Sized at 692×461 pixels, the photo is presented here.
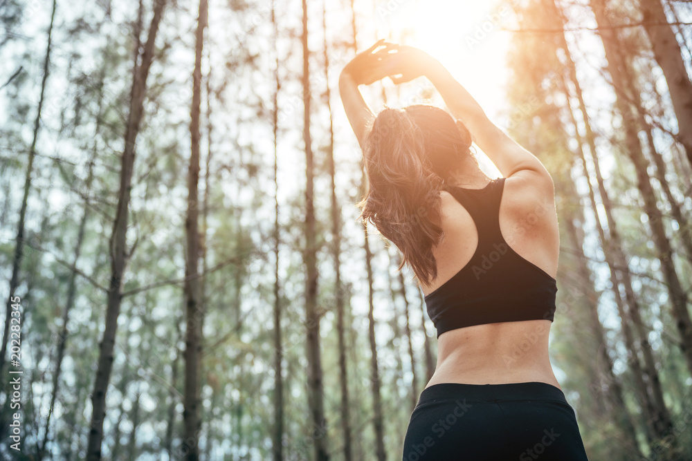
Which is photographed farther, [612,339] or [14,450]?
[612,339]

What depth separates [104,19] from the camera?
451 cm

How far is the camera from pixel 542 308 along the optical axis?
1.18 metres

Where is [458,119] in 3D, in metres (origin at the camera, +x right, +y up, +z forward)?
(0.35, 0.35, 1.46)

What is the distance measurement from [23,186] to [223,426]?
10.5 m

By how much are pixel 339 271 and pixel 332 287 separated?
200 inches

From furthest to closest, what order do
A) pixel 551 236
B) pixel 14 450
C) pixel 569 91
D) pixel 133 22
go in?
pixel 14 450, pixel 569 91, pixel 133 22, pixel 551 236

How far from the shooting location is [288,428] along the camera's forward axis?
13781 millimetres

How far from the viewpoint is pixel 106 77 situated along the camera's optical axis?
6.17 m

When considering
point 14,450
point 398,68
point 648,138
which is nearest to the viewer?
point 398,68

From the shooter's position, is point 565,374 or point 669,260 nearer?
point 669,260

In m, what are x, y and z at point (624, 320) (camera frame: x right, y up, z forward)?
(3.94, -1.27, 6.61)

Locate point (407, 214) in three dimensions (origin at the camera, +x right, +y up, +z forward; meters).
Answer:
(0.18, 0.05, 1.35)

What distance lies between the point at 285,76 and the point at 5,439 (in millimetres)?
8014

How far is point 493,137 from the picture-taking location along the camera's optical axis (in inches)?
55.3

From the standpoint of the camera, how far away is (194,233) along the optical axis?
4.32 m

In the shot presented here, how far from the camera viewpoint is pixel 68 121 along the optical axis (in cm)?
602

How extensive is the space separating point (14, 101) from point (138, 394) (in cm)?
939

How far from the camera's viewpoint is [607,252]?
6664 mm

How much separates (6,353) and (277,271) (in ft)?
13.7

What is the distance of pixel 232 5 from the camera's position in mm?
6898

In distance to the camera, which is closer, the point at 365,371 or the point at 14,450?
the point at 14,450

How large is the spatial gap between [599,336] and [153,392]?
1375 centimetres
